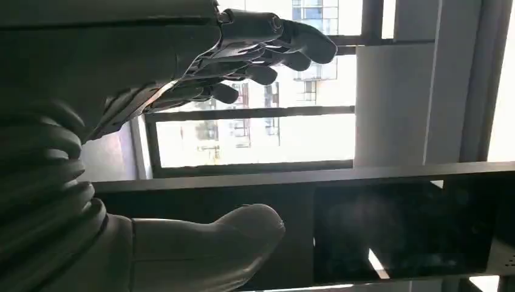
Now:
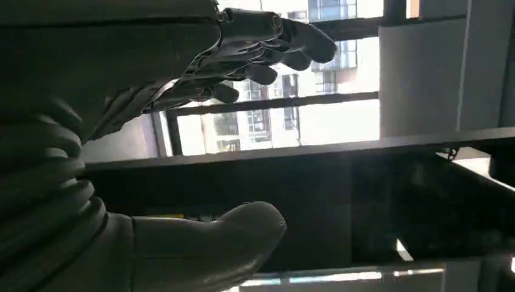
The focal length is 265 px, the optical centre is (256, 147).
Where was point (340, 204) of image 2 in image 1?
[304, 230]
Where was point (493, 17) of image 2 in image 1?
[457, 45]
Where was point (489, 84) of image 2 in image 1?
[453, 105]
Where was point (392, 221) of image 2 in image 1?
[350, 246]
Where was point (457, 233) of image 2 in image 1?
[406, 257]
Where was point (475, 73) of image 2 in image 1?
[442, 94]
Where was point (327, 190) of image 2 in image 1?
[292, 217]
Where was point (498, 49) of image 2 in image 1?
[461, 74]
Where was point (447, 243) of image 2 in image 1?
[398, 265]
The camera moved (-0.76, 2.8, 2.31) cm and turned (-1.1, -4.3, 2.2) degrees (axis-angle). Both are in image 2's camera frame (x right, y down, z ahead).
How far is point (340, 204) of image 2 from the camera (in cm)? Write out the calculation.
In image 1: (304, 230)
Lens distortion: small
Without the rotation = (304, 230) rotated by (1.1, 4.3, -2.2) degrees = (328, 224)
Shift in y = 224 - 204 = 20 px
Pixels from centre = 224 - 147 = 77 px
Depth = (focal length * move down - pixels from centre * move ahead) / shift = (265 * 2.8 - 77 * 2.31) / 20 = (742 - 177.87) / 20 = 564.13 / 20 = 28.2 cm
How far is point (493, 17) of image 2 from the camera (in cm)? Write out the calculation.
In image 1: (457, 45)
Lens distortion: small
Without the rotation = (457, 45) rotated by (1.1, 4.3, -2.2) degrees = (488, 24)
Shift in y = 24 - 17 = 7 px, too small to triangulate
Depth by eye ≈ 177.8 cm
